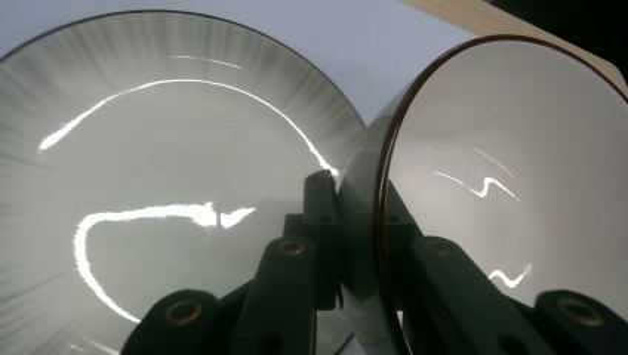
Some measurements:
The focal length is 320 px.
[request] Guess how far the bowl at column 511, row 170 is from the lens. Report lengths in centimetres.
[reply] approx. 16.5 centimetres
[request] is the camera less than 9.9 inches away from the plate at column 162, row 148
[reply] yep
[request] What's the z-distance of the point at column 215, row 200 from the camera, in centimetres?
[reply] approx. 16.1 centimetres
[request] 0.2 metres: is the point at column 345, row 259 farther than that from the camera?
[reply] nope
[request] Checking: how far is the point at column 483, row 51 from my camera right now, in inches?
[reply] approx. 4.1 inches
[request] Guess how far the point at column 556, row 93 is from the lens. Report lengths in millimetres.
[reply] approx. 132 millimetres
